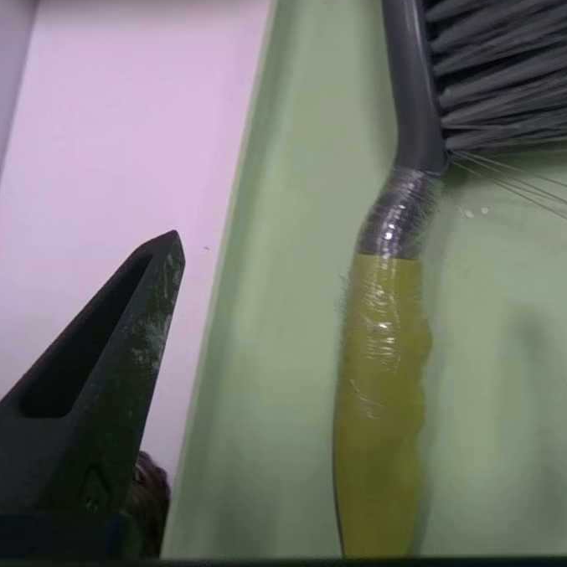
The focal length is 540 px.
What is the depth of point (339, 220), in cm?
20.7
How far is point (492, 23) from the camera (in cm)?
15.0
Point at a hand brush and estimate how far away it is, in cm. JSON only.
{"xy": [523, 59], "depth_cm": 15.2}
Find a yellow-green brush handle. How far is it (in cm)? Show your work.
Location: (385, 325)
Edges: (336, 404), (424, 410)
Apparent size = sqrt((424 - 336)**2 + (410 - 404)**2) = 88 px
True size ~ 2.7 cm
Distance from the camera = focal length * true size / apparent size = 540 * 2.7 / 88 = 16.6 cm
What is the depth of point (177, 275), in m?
0.118
